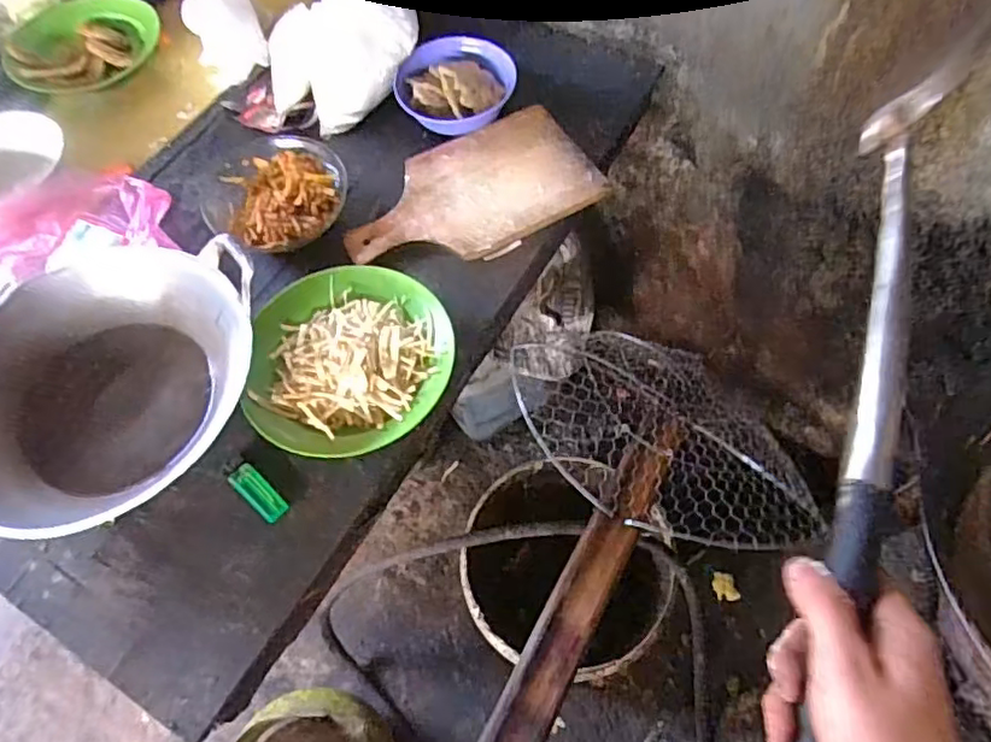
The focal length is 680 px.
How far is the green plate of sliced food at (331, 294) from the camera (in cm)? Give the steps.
Edges: (251, 362), (454, 362)
Actual size ≈ 20.5 cm
Size in pixels = 454 − 251 = 203 px
Depth = focal length × actual size ÷ size in pixels = 680 × 20.5 ÷ 203 = 68.7 cm
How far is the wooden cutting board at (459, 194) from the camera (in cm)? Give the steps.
Edges: (348, 256), (584, 152)
Actual size ≈ 30.7 cm
Size in pixels = √((584 − 348)² + (256 − 152)²) = 258 px
Depth = focal length × actual size ÷ size in pixels = 680 × 30.7 ÷ 258 = 80.9 cm
